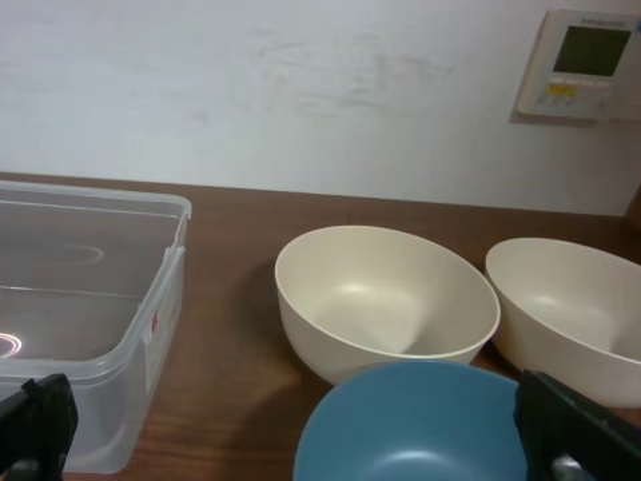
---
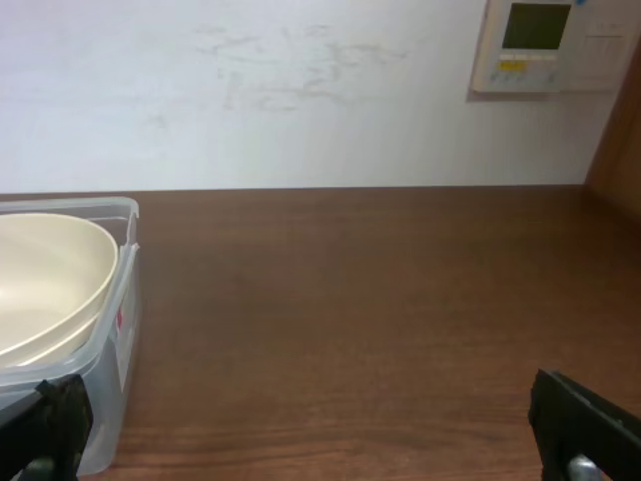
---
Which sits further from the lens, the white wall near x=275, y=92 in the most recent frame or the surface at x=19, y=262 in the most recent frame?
the white wall near x=275, y=92 in the most recent frame

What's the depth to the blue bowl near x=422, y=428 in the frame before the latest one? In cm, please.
27 cm

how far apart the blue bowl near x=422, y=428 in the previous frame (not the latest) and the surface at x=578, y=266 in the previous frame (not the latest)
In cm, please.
26 cm

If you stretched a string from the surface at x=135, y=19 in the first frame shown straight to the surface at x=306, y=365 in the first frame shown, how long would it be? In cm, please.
46 cm

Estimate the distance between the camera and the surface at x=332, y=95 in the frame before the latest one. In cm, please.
56 cm

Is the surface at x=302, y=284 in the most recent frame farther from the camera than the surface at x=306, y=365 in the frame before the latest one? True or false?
true

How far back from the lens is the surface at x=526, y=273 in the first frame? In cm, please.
43 cm

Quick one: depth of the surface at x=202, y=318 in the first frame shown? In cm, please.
36 cm

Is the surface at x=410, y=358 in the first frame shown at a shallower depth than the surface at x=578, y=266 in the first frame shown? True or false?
true

